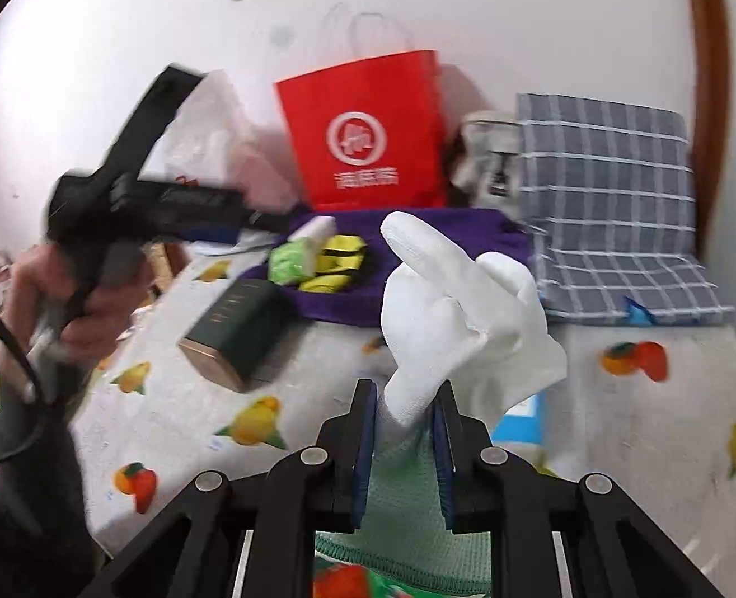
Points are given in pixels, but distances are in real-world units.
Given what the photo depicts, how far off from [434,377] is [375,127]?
431 mm

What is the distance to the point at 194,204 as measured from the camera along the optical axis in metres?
0.169

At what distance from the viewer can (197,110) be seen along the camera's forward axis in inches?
16.55

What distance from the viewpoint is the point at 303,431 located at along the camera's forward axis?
11.98 inches

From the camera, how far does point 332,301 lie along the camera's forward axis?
391 millimetres

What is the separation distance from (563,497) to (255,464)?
0.958ft

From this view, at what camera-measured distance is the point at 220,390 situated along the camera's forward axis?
367mm

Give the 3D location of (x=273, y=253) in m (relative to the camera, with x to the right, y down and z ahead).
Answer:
(-0.133, -0.064, 0.473)

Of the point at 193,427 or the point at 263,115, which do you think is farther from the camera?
the point at 263,115

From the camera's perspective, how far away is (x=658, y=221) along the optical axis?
33.4cm

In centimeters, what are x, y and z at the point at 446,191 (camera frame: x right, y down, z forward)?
(11.9, -16.7, 50.5)

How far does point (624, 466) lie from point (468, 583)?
0.207 meters

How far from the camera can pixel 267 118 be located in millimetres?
603

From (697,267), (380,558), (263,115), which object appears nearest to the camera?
(380,558)

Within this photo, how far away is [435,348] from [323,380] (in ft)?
0.816

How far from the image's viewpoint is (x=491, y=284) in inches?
4.92

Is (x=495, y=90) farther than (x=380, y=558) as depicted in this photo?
Yes

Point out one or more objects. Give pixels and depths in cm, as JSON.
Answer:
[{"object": "fruit-print tablecloth", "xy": [649, 437], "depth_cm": 20.4}, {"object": "white glove", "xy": [453, 302], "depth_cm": 12.3}, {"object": "folded grey plaid cloth", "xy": [610, 202], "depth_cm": 35.3}]
